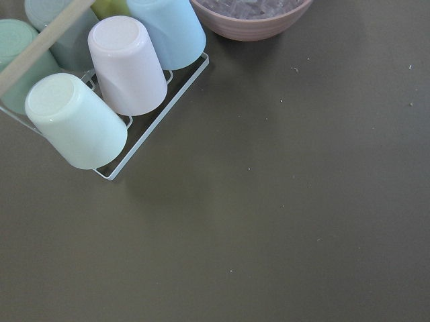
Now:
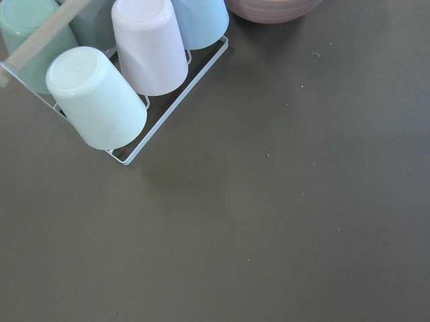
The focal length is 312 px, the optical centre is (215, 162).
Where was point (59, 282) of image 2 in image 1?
[46, 297]
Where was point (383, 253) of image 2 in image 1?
[360, 263]
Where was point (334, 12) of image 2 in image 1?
[312, 27]
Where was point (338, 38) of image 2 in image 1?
[316, 53]
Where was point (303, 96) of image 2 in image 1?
[282, 110]
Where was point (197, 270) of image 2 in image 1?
[180, 282]
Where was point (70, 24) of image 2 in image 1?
[50, 50]
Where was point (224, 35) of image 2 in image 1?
[204, 52]
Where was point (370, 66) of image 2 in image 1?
[347, 79]
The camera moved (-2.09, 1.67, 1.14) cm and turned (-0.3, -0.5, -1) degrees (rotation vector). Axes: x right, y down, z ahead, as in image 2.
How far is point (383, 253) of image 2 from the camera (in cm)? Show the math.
Same point in image 1: (360, 263)
Lens distortion: small
Without the rotation = (360, 263) rotated by (0.3, 0.5, 1) degrees = (361, 264)
Parallax in x = 361 − 383 = -22 px
Pixels from centre = 361 − 215 = 146 px
Depth = (focal length × move right − pixels from centre × move ahead) / parallax = (312 × (-2.09) − 146 × 1.14) / (-22) = (-652.08 − 166.44) / (-22) = -818.52 / (-22) = 37.2 cm
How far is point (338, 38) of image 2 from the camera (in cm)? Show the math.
Same point in image 1: (316, 53)
Lens distortion: small
Without the rotation = (316, 53) rotated by (0.3, 0.5, 1) degrees = (321, 53)
Parallax in x = 321 − 338 = -17 px
Pixels from centre = 321 − 215 = 106 px
Depth = (focal length × move right − pixels from centre × move ahead) / parallax = (312 × (-2.09) − 106 × 1.14) / (-17) = (-652.08 − 120.84) / (-17) = -772.92 / (-17) = 45.5 cm
